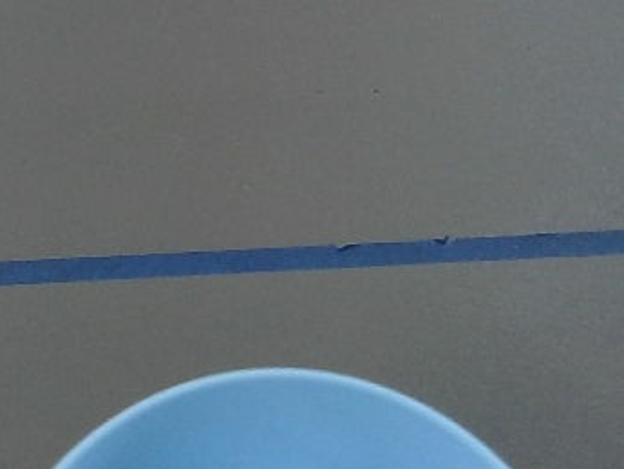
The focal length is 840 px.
The spot at (56, 373) to the spot at (434, 267), how far, in meters?

0.116

The spot at (586, 129) to the spot at (453, 191), how far, in meters?

0.061

The spot at (529, 127) to the spot at (623, 191), how far, in meters?

0.041

Estimate the camera's range to the spot at (56, 373). Give it in meters.

0.225

How far does the spot at (586, 129) lie from the point of view of this shot, in meters?

0.308

depth check: the spot at (434, 267) vs the spot at (529, 127), which is farther

spot at (529, 127)

More than 0.4m between the camera and the spot at (453, 191)?

nope

